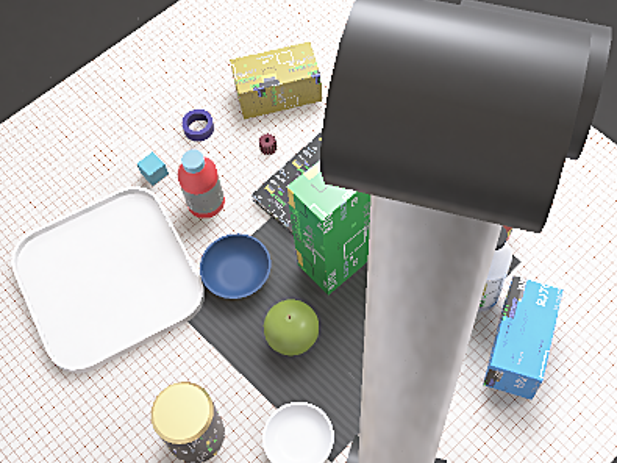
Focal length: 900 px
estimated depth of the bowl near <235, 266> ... 1258 mm.
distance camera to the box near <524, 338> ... 1110 mm.
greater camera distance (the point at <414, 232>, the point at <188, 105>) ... The point at <188, 105>.
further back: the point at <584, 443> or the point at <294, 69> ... The point at <294, 69>.
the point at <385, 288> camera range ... 498 mm.
